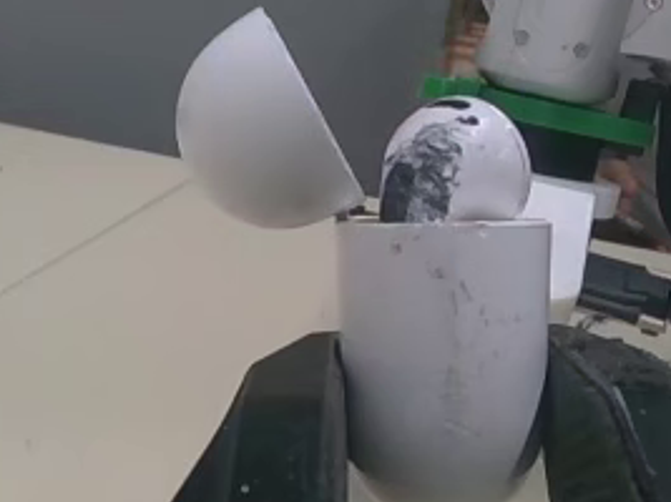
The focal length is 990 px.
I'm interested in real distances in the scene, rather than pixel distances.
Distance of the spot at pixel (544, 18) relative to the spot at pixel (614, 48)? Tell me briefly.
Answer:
Somewhere around 2.5 centimeters.
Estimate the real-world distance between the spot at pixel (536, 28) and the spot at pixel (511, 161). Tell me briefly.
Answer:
Around 21.0 centimeters.
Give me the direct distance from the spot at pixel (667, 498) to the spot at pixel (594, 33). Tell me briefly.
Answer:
approx 24.6 centimeters
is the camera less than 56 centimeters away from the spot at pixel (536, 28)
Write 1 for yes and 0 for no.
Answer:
1
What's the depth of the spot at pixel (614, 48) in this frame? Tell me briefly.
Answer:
Close to 29.7 centimeters.
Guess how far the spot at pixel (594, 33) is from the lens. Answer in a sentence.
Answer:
It's roughly 29.1 centimeters from the lens.
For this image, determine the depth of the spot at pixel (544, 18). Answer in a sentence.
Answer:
I'd say 29.1 centimeters.
